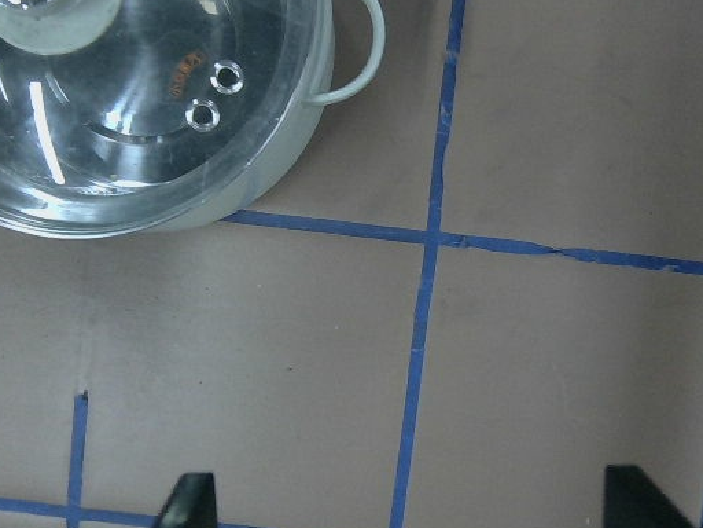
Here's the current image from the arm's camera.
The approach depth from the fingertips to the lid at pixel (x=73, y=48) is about 14.6 cm.
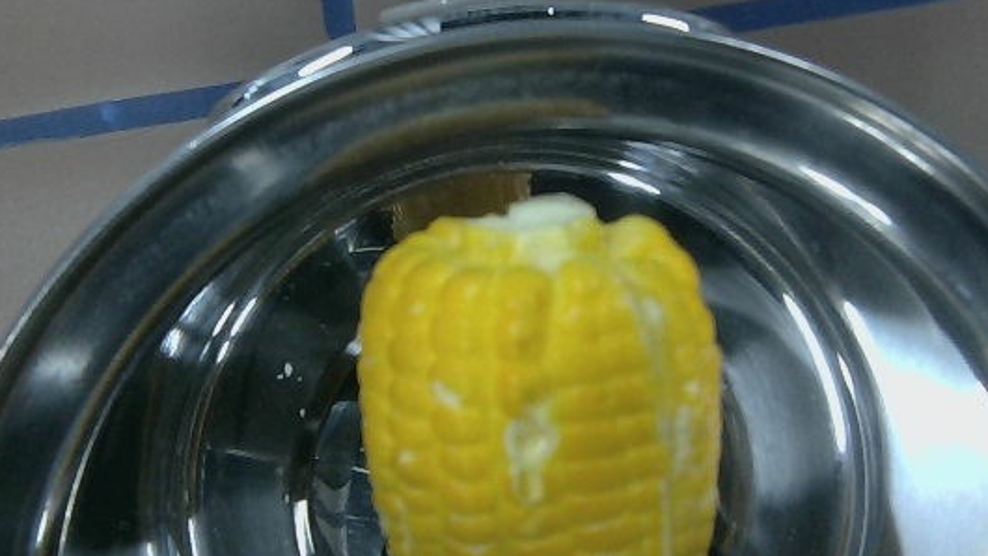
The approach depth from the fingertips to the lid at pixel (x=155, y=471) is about 5.2 cm.
